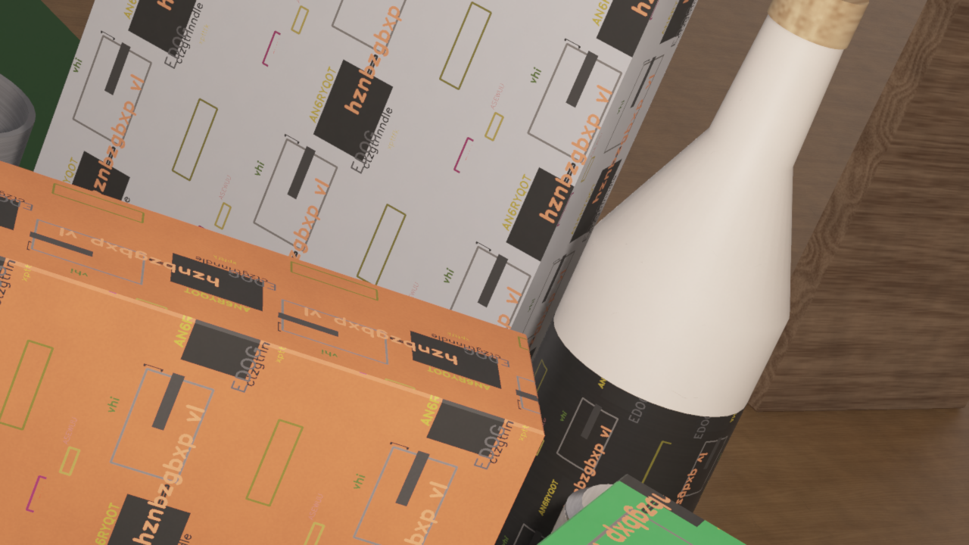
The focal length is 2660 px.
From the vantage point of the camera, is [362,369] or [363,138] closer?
[362,369]

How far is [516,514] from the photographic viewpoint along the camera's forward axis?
0.950 metres

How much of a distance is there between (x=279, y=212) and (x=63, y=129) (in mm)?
95

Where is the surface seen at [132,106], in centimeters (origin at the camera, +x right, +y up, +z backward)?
(-13.3, 6.3, -100.5)

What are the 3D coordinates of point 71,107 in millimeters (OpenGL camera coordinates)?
(-158, 63, -1015)

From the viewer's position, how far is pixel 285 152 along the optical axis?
985 mm

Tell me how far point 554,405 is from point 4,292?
29.4 cm

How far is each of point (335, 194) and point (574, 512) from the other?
177 mm

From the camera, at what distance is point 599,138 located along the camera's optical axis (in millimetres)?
940

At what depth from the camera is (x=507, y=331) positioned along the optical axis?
30.09 inches

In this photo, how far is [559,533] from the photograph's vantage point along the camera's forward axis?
77.2 centimetres

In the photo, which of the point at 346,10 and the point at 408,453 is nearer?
the point at 408,453

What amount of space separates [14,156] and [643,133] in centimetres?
314.8

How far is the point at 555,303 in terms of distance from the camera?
39.84 inches

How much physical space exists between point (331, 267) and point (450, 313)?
0.234 meters

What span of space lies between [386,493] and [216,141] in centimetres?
30.4

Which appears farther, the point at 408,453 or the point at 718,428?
the point at 718,428

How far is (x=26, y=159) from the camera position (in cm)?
126.6

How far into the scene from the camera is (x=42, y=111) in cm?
132.2

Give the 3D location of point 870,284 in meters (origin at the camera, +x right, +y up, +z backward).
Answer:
(0.491, -0.015, -3.380)

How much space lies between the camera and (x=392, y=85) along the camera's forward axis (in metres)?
0.961
